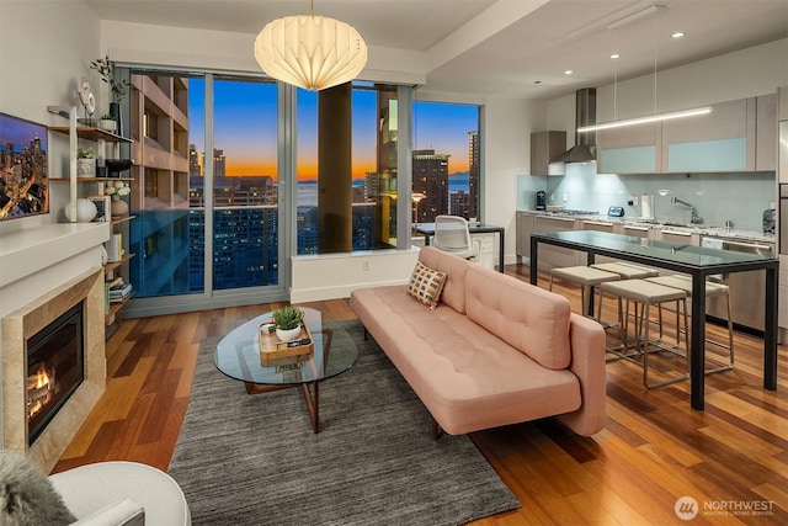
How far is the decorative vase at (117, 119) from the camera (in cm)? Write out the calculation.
Opposite edges: (114, 101), (116, 134)
Actual span: about 27.8 cm
Span in pixels = sqrt((116 - 114)^2 + (134 - 101)^2) = 33 px
Focal length: about 470 px
Depth = focal length * actual span / span in pixels = 470 * 27.8 / 33 = 395.9 cm
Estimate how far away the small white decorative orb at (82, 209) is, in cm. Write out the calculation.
Opposite edges: (64, 210), (97, 210)
Actual span: about 24.0 cm
Span in pixels = 97 - 64 = 33 px
Depth = focal length * actual span / span in pixels = 470 * 24.0 / 33 = 341.8 cm
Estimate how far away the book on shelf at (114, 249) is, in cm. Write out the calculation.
Opposite edges: (113, 234), (116, 262)
Actual span: about 23.5 cm
Span in pixels = sqrt((116 - 113)^2 + (262 - 234)^2) = 28 px
Depth = focal length * actual span / span in pixels = 470 * 23.5 / 28 = 394.5 cm
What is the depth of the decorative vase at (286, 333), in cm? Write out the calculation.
Opposite edges: (275, 333), (301, 330)
Actual span: about 15.1 cm
Span in pixels = sqrt((301 - 275)^2 + (333 - 330)^2) = 26 px
Depth = focal length * actual span / span in pixels = 470 * 15.1 / 26 = 273.0 cm
